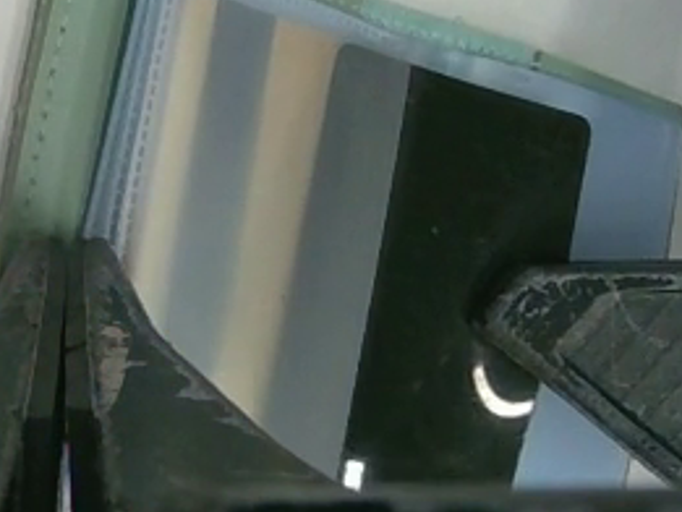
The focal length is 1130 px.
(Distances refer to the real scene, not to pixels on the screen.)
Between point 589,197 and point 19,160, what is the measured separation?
11.9cm

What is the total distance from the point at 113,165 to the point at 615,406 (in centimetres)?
9.2

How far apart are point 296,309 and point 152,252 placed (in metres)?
0.029

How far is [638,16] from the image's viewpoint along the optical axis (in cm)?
24.4

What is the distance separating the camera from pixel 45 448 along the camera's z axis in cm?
8.4

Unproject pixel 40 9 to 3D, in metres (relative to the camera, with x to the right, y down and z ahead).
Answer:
(-0.039, -0.032, 0.142)

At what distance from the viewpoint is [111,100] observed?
5.90 inches

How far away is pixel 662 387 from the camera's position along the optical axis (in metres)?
0.196

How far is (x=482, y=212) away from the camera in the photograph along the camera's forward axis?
0.202 m

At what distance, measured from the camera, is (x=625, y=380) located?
0.196 m

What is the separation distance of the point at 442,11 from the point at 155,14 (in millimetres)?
66

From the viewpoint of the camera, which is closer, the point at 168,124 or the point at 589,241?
the point at 168,124

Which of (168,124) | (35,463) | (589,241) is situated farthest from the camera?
(589,241)

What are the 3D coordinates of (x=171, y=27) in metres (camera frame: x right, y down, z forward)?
(-0.023, -0.031, 0.153)

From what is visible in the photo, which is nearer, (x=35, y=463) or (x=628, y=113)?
(x=35, y=463)

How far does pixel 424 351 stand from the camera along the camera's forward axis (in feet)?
0.646

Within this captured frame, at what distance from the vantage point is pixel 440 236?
0.196m

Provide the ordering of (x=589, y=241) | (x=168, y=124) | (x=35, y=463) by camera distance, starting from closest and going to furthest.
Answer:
(x=35, y=463)
(x=168, y=124)
(x=589, y=241)

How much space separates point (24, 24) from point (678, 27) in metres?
0.159

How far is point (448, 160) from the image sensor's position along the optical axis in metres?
0.195

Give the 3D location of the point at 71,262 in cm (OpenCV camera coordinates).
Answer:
(-3.2, 0.1, 13.3)

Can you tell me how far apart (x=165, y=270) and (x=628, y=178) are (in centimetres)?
11.1
